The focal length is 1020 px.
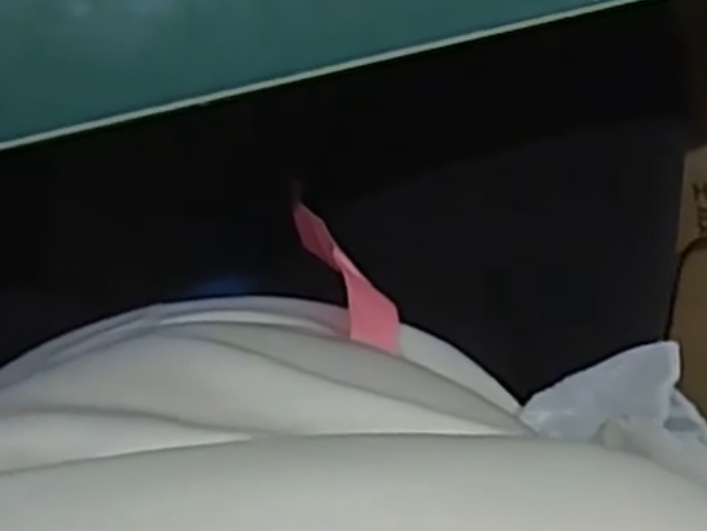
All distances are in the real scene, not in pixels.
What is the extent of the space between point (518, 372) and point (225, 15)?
0.951 ft

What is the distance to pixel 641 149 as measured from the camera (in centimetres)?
57.8

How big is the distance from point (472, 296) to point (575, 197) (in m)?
0.084

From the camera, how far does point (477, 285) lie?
54.2 centimetres

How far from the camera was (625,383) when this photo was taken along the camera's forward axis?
511mm

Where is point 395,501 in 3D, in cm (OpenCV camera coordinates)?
(1.0, 5.8, 26.4)

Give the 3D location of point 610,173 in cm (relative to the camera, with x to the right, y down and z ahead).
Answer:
(14.4, -5.2, 57.3)

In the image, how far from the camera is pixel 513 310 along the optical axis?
0.551 m

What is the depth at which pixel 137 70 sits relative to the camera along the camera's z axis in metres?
0.338

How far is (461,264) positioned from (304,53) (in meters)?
0.225

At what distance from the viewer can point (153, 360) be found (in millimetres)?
365

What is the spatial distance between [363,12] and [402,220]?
0.740 ft

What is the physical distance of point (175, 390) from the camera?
35.7 cm

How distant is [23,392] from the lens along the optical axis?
0.363m

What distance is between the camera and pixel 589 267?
0.576m

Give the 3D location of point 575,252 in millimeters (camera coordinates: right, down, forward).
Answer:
(123, -8, 572)
